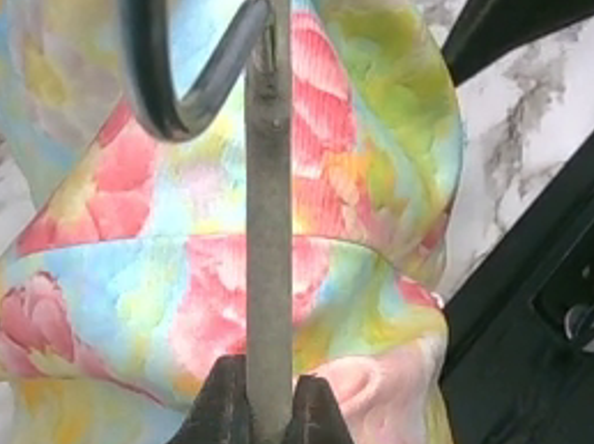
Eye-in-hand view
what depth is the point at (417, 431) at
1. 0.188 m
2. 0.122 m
1.
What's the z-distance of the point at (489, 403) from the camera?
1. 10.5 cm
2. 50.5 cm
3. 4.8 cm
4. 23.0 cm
2.
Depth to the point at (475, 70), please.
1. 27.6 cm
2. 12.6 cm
1.
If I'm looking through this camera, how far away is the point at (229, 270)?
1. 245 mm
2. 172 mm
2.
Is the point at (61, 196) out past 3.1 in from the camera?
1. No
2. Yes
2.
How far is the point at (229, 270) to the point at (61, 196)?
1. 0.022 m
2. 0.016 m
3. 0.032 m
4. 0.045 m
4.
